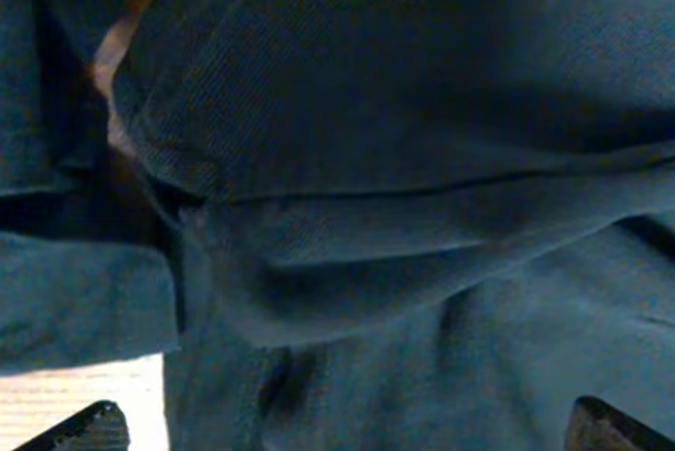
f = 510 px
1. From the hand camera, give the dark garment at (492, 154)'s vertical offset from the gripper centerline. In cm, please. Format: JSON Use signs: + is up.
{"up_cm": 4.0}
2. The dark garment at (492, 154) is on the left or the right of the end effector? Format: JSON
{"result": "right"}
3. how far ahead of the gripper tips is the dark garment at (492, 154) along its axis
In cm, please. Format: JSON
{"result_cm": 4.1}
